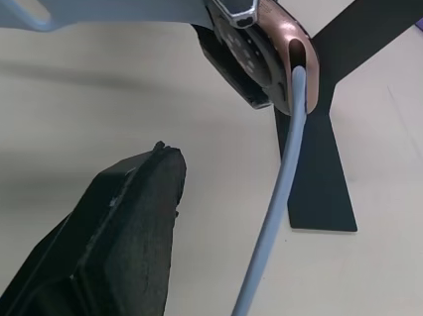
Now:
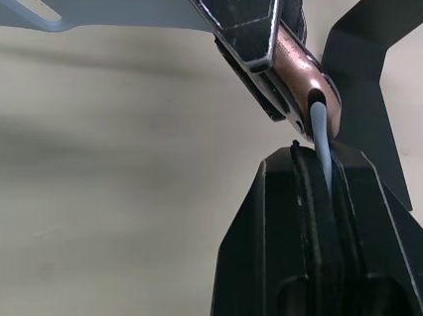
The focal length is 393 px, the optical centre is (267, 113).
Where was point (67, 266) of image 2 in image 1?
hidden
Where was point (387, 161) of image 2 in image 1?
[336, 186]
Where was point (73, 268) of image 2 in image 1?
hidden
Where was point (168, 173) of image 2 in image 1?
hidden
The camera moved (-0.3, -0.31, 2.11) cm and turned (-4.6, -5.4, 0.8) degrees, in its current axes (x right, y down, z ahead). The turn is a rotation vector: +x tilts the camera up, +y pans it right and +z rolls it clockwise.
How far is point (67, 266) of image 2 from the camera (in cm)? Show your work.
Same point in image 1: hidden, so can't triangulate
Depth by eye ≈ 13.6 cm
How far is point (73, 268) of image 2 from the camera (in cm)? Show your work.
Same point in image 1: hidden, so can't triangulate
Depth by eye ≈ 13.6 cm
